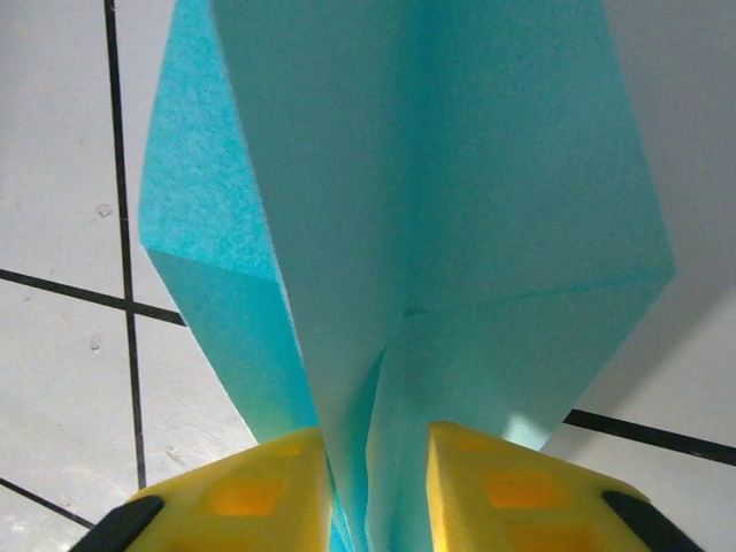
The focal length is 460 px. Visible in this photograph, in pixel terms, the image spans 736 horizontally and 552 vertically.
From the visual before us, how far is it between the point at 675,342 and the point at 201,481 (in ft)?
0.296

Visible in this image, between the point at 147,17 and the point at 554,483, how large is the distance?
0.141 meters

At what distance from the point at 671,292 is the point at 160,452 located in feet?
0.518

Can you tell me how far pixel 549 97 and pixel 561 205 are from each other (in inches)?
0.80

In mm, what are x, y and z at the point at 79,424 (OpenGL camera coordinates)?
(-109, -54, -170)

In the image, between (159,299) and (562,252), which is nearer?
(562,252)

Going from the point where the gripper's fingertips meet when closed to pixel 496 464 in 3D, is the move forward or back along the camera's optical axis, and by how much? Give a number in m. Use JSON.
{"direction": "back", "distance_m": 0.021}

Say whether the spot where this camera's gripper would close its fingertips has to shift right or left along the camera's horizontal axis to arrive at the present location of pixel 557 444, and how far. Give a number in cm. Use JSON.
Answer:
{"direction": "right", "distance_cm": 4.1}

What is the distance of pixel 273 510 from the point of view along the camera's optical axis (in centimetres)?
6.2

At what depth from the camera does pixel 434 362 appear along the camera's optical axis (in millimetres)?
103

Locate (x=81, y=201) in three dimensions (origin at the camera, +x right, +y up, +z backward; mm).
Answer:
(-91, 25, -143)

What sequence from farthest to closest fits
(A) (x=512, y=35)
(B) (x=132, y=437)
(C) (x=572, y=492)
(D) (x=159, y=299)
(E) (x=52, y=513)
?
(E) (x=52, y=513) > (B) (x=132, y=437) > (D) (x=159, y=299) > (A) (x=512, y=35) > (C) (x=572, y=492)

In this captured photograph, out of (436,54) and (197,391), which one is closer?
(436,54)

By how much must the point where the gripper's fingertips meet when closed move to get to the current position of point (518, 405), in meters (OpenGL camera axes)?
(0.031, 0.007, -0.006)

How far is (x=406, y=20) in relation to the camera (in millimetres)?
84

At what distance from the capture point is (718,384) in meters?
0.087

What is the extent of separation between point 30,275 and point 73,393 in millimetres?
46

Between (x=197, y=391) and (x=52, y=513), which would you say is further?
(x=52, y=513)

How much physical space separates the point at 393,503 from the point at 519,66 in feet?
0.331

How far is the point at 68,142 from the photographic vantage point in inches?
5.49

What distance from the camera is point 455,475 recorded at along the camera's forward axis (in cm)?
6.9

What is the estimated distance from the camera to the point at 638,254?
86 mm

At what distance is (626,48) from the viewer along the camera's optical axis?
0.081 m

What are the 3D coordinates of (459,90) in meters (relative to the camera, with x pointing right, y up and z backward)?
(0.018, 0.037, -0.088)

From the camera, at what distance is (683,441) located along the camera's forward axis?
0.301 ft

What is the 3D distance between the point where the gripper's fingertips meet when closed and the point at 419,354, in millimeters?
23

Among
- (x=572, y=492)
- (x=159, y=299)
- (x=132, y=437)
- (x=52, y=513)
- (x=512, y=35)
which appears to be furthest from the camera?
(x=52, y=513)
